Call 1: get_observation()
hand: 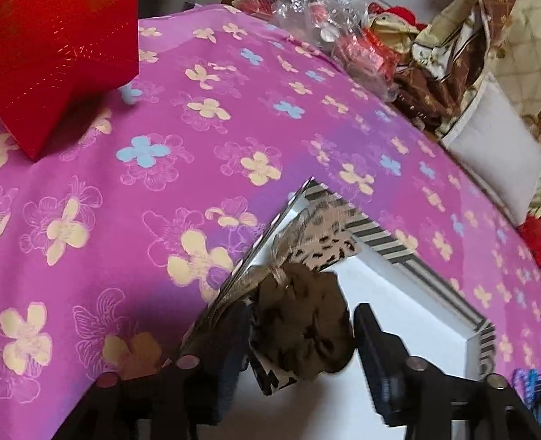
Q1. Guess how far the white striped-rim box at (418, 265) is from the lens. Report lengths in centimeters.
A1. about 19.6 centimetres

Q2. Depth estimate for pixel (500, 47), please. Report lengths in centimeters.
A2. about 53.6 centimetres

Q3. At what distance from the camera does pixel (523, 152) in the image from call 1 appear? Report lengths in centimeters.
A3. about 62.3 centimetres

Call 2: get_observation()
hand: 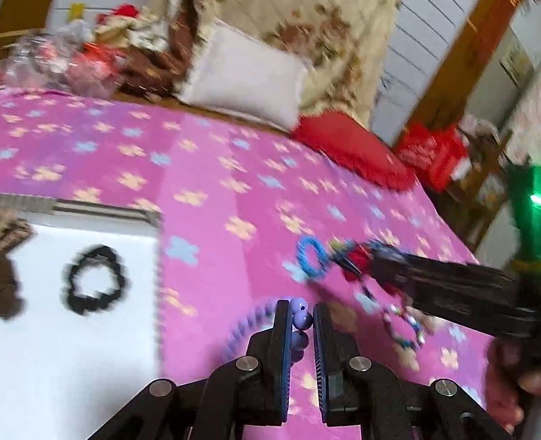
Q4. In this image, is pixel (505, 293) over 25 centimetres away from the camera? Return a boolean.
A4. false

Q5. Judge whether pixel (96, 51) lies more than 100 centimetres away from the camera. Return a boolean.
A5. false

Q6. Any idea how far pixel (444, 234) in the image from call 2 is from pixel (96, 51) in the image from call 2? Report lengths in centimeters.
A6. about 118.8 centimetres

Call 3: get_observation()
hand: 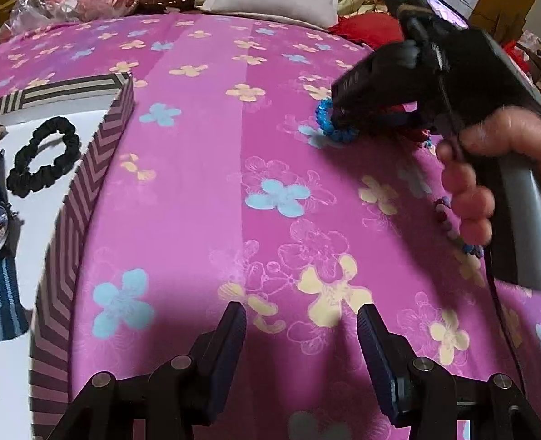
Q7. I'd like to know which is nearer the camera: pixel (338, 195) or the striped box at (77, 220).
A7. the striped box at (77, 220)

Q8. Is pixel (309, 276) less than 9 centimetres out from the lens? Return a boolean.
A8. false

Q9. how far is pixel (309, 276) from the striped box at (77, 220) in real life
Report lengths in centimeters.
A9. about 13.4 centimetres

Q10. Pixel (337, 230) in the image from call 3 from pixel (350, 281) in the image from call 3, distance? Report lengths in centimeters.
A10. about 3.8 centimetres

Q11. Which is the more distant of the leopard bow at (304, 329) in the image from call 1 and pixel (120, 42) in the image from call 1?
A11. pixel (120, 42) in the image from call 1

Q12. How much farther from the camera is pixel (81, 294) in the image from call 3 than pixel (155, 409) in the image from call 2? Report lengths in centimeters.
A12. 6.3 centimetres

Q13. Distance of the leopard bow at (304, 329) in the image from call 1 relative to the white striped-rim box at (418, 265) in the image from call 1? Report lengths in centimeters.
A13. about 13.6 centimetres

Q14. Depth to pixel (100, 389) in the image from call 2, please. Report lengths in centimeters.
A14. about 14.9 centimetres

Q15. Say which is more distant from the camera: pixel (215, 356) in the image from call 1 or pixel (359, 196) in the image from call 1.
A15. pixel (359, 196) in the image from call 1

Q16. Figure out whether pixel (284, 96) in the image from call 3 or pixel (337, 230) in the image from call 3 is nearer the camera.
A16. pixel (337, 230) in the image from call 3

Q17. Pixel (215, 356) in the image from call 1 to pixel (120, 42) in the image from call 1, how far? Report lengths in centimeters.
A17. about 20.0 centimetres

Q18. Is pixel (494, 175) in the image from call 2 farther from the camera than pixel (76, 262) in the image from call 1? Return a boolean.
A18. true

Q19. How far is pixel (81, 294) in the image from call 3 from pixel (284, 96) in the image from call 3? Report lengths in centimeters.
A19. about 26.0 centimetres

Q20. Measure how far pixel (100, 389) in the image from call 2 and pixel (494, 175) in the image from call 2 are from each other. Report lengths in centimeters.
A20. about 157.3 centimetres

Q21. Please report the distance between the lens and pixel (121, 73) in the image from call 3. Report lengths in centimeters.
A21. about 19.3 centimetres

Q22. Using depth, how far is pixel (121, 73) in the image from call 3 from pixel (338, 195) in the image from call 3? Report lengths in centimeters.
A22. about 21.1 centimetres

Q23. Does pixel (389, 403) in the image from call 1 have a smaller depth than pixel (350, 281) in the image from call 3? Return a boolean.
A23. true

